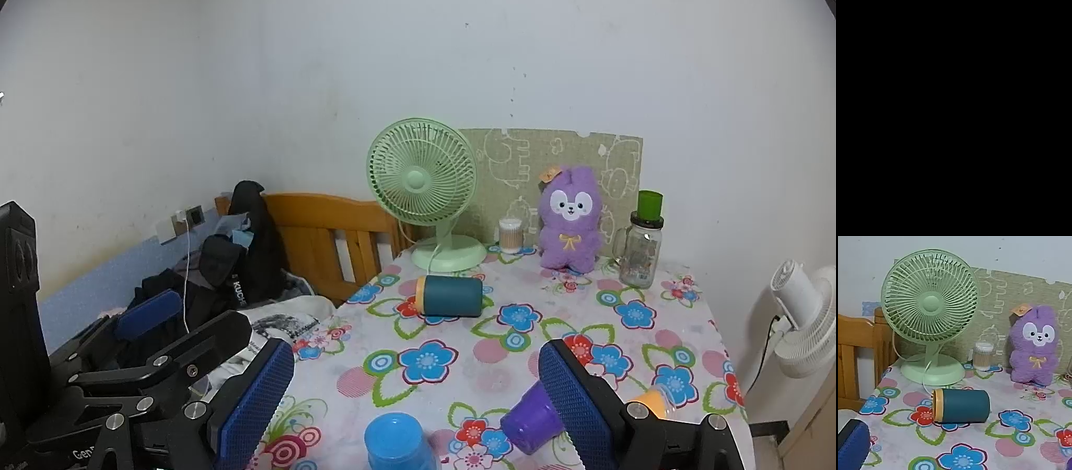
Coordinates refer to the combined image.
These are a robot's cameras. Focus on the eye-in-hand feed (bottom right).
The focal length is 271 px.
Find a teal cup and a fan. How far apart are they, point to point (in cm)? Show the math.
Teal cup: pixel (960, 405), depth ≈ 50.9 cm
Fan: pixel (929, 307), depth ≈ 55.4 cm
Gap in the image plane ≈ 20.7 cm
Depth gap = 55.4 − 50.9 = 4.5 cm
Total distance = √(gap in the image plane² + depth gap²) = √(20.7² + 4.5²) = 21.2 cm
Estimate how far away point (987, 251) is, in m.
0.73
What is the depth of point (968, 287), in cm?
57.3
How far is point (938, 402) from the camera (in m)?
0.50
